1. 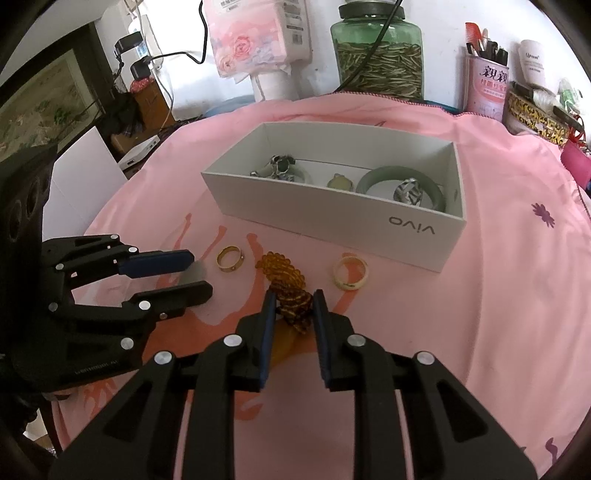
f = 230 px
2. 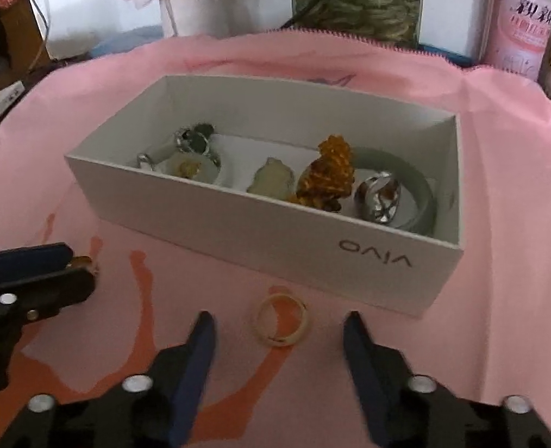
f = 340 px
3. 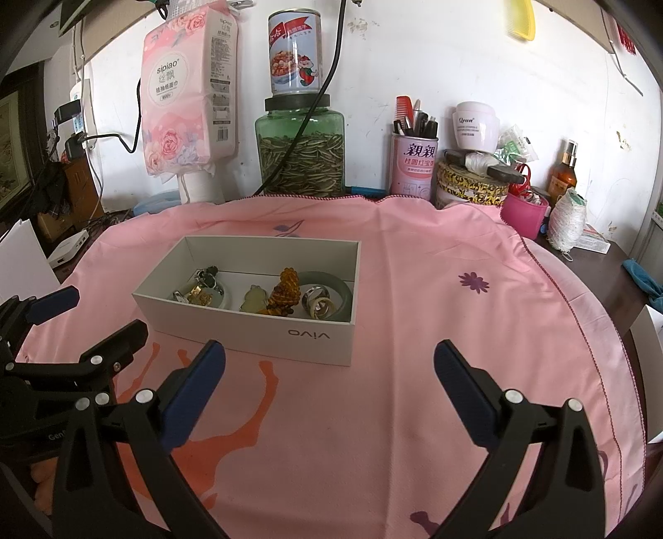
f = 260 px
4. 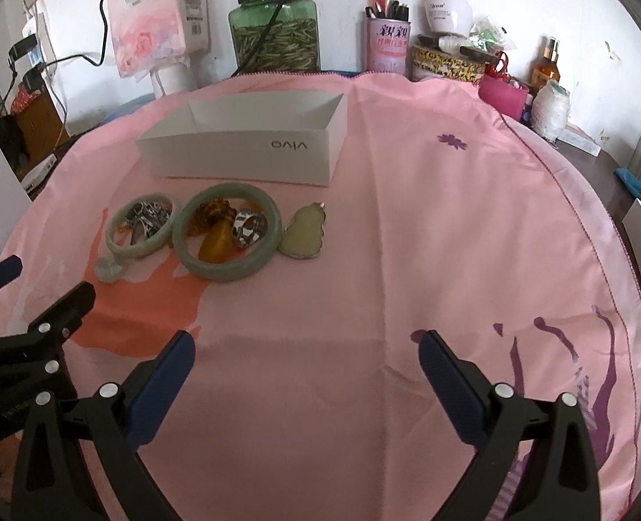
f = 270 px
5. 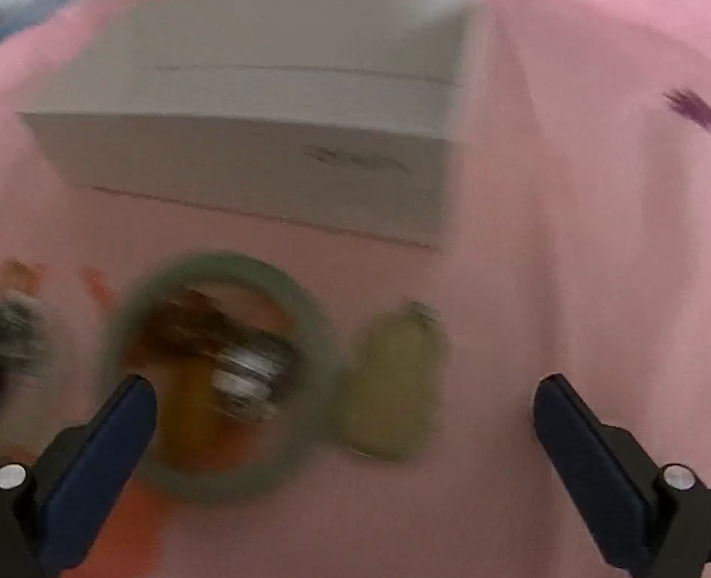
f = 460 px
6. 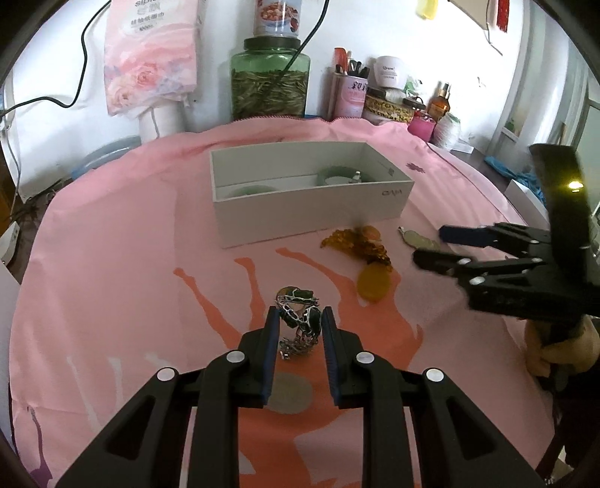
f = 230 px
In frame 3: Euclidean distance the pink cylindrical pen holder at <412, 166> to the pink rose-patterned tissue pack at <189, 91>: 31.5 centimeters
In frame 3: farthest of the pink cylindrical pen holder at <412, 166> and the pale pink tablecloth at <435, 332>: the pink cylindrical pen holder
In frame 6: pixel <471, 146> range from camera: 50.8 centimeters
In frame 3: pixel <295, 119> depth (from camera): 26.3 centimeters
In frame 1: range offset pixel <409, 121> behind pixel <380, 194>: 5.2 centimeters
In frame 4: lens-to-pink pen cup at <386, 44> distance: 26.8 centimeters
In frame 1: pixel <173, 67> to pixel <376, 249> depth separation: 26.3 centimeters
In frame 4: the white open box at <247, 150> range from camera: 18.7 centimeters
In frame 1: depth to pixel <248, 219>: 18.7 centimeters
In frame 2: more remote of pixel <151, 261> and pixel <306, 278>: pixel <151, 261>
